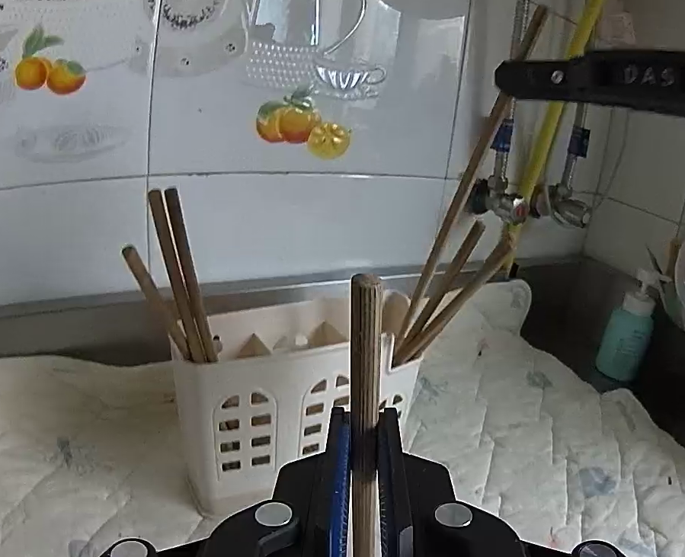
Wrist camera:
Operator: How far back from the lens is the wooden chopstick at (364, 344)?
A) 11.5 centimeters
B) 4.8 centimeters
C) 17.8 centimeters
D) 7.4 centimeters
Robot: A
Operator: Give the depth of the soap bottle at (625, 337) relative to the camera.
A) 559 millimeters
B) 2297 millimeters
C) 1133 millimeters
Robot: A
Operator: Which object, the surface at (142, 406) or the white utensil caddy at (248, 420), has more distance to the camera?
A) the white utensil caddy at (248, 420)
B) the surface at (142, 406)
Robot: B
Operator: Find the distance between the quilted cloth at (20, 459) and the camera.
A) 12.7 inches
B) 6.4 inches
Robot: A
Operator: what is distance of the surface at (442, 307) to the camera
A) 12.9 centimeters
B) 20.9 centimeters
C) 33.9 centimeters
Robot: C
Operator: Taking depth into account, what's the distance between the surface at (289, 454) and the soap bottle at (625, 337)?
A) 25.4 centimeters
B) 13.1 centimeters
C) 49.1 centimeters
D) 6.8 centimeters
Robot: C
